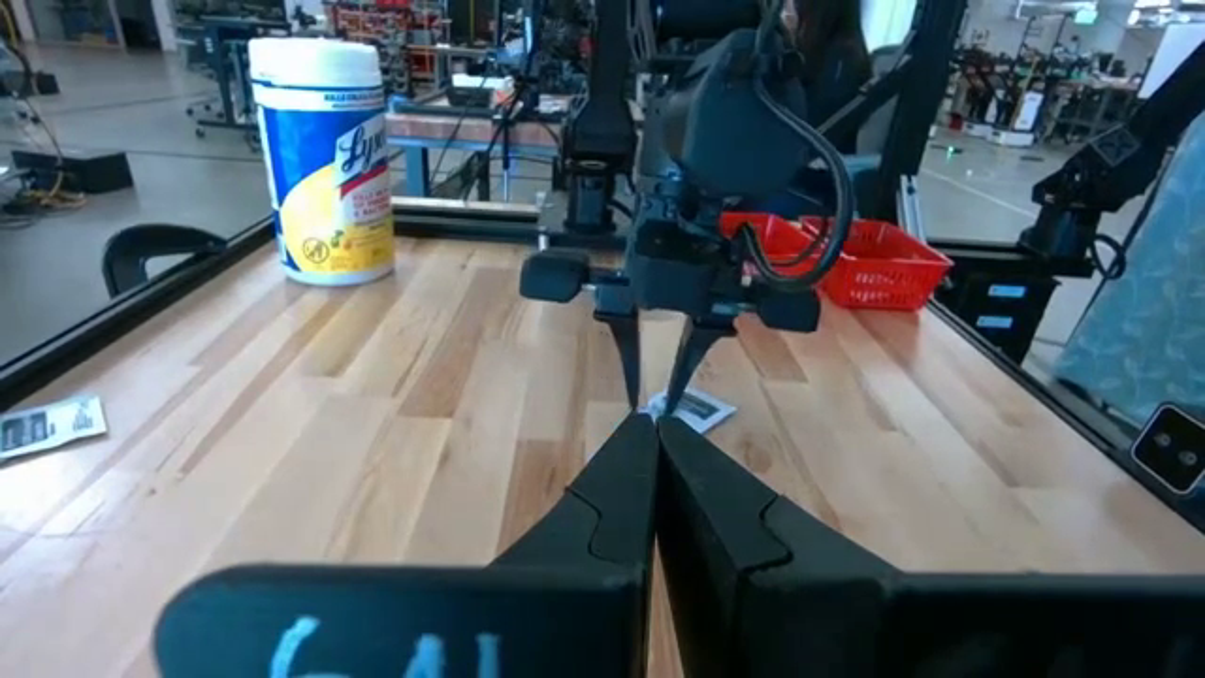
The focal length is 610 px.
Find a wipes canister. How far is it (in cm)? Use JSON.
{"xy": [315, 76], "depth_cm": 50.1}
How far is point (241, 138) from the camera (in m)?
4.70
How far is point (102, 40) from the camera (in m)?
4.98
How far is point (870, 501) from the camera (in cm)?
35.8
